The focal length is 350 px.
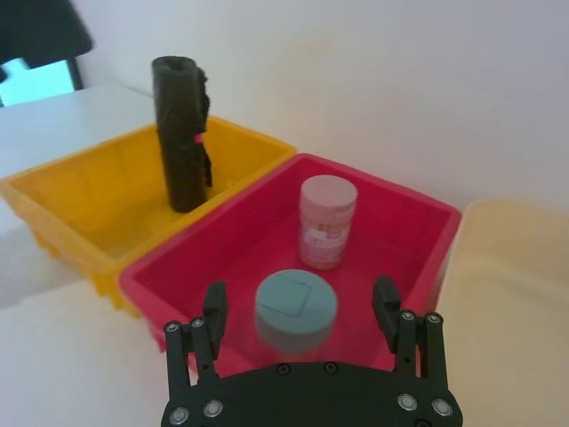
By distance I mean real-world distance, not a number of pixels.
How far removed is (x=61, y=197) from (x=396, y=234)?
345 mm

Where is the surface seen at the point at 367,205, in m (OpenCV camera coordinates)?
(0.084, -0.008, 0.362)

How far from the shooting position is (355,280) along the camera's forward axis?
333mm

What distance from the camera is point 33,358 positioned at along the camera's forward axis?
0.261 metres

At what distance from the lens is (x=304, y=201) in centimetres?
30.6

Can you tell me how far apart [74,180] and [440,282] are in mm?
364

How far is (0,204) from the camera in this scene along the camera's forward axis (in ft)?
1.292

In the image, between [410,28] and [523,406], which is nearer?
[523,406]

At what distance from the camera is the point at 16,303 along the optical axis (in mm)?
294

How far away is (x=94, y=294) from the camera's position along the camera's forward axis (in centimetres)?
30.6

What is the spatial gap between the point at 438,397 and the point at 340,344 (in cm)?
18.9

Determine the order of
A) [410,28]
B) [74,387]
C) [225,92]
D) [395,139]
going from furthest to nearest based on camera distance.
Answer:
1. [225,92]
2. [395,139]
3. [410,28]
4. [74,387]

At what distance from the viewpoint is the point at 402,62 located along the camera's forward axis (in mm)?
363

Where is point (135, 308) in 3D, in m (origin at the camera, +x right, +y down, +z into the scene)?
(-0.097, 0.061, 0.223)

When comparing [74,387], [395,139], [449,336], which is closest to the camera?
[74,387]

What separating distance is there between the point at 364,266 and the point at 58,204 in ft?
1.043

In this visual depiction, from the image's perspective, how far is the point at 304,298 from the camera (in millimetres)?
210

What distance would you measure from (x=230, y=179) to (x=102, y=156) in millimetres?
153

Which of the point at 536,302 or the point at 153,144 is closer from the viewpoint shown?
the point at 536,302

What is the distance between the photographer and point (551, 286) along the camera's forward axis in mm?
334

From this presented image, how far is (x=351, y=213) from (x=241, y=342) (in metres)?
0.142

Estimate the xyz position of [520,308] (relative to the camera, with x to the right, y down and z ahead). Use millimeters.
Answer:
(216, 87, 318)

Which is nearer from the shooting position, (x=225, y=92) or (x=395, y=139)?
(x=395, y=139)
